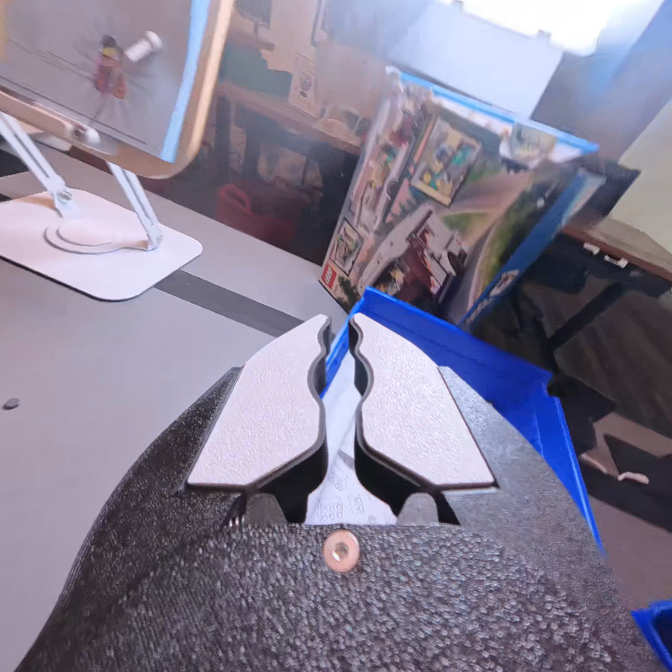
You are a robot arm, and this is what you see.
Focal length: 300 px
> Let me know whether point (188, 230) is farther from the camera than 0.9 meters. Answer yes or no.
no
